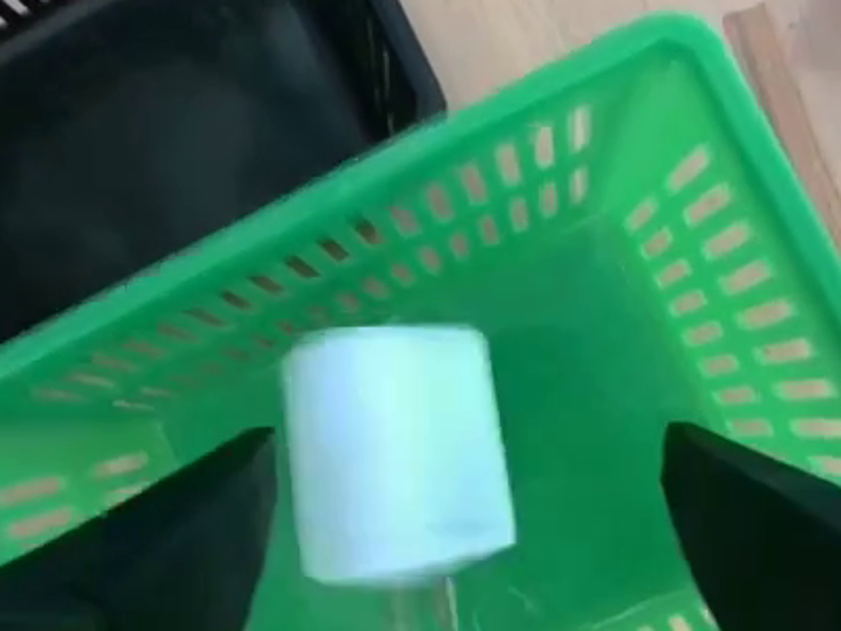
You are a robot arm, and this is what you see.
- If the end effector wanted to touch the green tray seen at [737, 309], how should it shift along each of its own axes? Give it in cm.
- Right by 4.7 cm, up by 1.9 cm and forward by 2.1 cm.
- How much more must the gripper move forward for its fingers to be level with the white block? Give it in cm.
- 1.9 cm.
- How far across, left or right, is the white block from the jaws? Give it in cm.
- Left by 1.6 cm.
